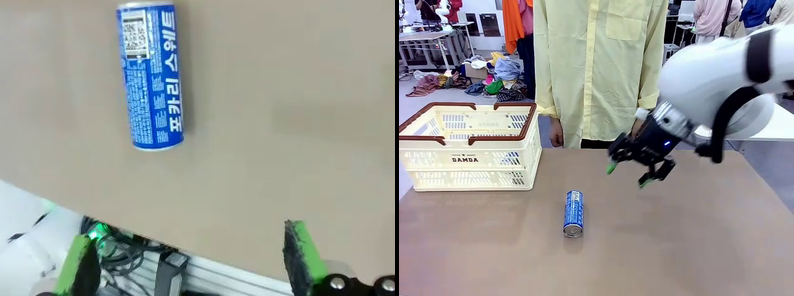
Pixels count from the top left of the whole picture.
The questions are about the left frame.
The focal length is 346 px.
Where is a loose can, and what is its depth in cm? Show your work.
Position in the image: (150, 74)
Edge pixels: (145, 3), (157, 150)
Size in pixels = √((157 - 145)² + (150 - 3)²) = 147 px
True size ≈ 13.8 cm
Distance from the camera = focal length × true size / size in pixels = 346 × 13.8 / 147 = 32.5 cm
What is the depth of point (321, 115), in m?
0.287
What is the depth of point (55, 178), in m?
0.513
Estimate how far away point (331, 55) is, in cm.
26.4
